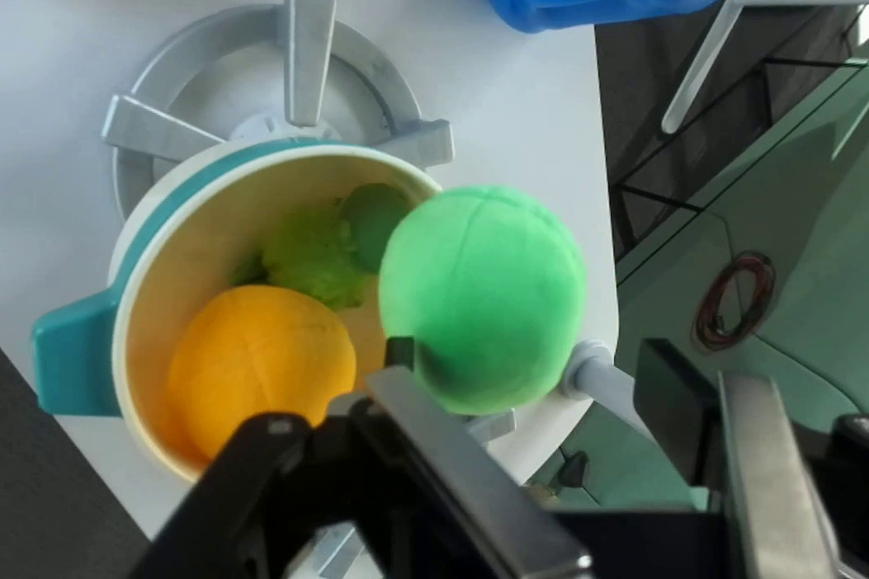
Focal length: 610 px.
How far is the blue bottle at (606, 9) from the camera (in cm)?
24.5
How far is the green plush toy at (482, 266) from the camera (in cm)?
16.7
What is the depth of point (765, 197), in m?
1.758
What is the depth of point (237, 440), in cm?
10.5
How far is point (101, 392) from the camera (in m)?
0.171
